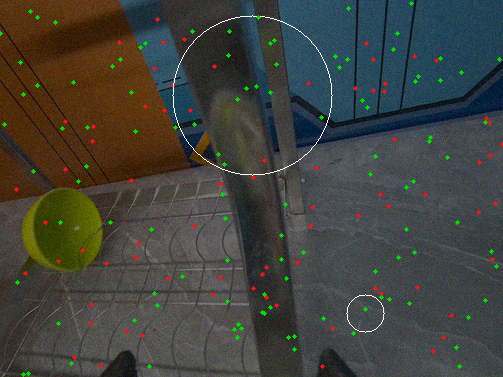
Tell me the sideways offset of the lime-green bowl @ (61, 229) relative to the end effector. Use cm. It's 24.9 centimeters left.
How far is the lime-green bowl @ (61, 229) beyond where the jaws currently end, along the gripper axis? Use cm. The lime-green bowl @ (61, 229) is 29.5 centimeters ahead.
